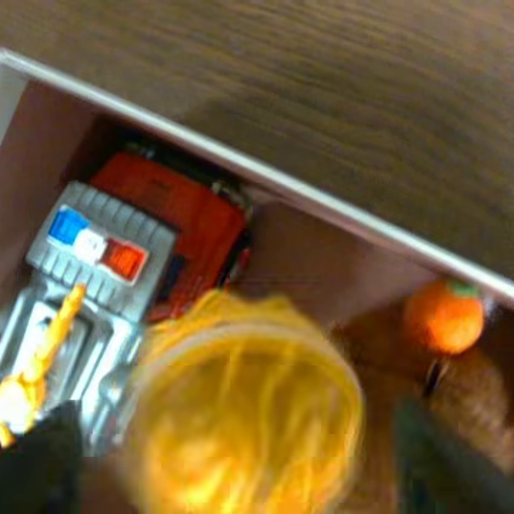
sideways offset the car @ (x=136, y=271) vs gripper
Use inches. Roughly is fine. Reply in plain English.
1 inch left to line up with the car @ (x=136, y=271).

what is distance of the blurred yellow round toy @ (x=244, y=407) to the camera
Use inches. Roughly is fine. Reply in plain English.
Estimated at 5 inches.

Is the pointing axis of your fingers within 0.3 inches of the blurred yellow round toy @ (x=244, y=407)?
no

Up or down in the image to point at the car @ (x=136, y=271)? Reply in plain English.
Should be up.

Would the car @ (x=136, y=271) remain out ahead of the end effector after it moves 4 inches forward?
no

